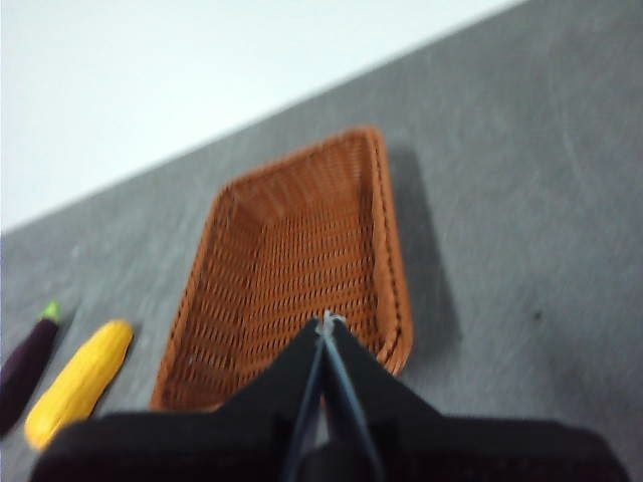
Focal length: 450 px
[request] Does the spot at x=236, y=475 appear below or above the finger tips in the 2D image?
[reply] below
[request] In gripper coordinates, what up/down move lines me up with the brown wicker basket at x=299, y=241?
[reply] down by 93 millimetres
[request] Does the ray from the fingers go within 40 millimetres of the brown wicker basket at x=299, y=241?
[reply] no
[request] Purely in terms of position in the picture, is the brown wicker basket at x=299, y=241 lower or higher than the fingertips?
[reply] higher
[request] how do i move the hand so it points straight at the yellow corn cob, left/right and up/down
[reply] left by 236 millimetres; down by 214 millimetres
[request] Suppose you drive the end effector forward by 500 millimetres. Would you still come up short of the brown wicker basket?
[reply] no
